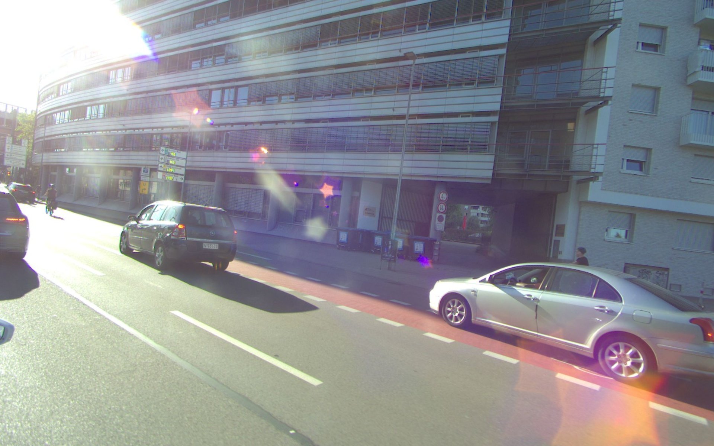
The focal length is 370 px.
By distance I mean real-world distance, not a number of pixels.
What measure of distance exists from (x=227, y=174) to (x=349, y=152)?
12245mm

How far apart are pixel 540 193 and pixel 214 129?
23.5 m

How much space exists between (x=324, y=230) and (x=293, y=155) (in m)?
5.21

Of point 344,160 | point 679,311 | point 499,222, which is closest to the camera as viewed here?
point 679,311

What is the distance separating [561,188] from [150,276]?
59.7 feet

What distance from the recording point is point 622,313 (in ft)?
16.8

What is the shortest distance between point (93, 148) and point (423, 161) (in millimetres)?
36127

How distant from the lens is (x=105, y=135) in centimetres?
3703

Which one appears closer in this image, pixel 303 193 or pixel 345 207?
pixel 345 207

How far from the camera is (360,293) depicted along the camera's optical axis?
945cm

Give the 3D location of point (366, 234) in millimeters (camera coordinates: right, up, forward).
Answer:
(487, -77, 21756)

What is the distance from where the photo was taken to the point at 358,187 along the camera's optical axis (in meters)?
23.5

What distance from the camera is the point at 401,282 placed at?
1281 cm

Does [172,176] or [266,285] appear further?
[172,176]

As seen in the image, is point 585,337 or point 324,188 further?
point 324,188

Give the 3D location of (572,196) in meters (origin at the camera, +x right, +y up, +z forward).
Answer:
(10.40, 1.69, 17.86)

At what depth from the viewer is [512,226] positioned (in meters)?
25.8

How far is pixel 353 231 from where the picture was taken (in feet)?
69.3

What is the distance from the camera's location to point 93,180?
4041 centimetres

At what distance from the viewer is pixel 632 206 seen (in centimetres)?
1710

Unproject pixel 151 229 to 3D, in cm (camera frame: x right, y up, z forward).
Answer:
(-525, 10, 930)

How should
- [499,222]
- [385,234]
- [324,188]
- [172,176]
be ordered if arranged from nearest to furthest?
[385,234], [324,188], [172,176], [499,222]

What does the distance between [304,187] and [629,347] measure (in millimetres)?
22404
